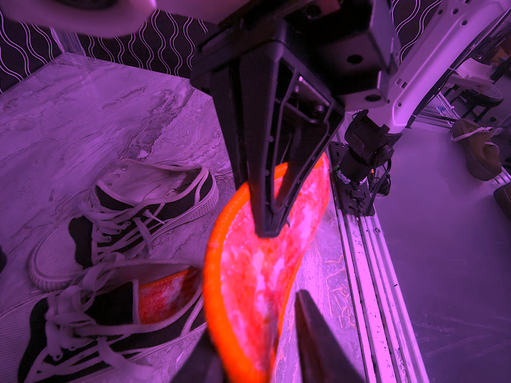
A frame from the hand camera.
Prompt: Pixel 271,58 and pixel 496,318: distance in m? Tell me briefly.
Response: Around 0.540 meters, point to point.

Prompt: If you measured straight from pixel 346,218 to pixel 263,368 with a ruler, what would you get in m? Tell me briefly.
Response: Approximately 0.392 meters.

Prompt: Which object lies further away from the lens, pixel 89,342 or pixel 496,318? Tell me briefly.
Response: I'd go with pixel 496,318.

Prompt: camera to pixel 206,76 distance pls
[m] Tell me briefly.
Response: Close to 0.112 meters.

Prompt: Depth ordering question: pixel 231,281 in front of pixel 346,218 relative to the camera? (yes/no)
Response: Yes

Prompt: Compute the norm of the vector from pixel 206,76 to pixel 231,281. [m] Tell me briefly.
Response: Roughly 0.095 meters.

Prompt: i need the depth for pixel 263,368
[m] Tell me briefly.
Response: About 0.073 meters.

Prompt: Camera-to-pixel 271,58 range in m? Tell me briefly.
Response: Maybe 0.080 meters.

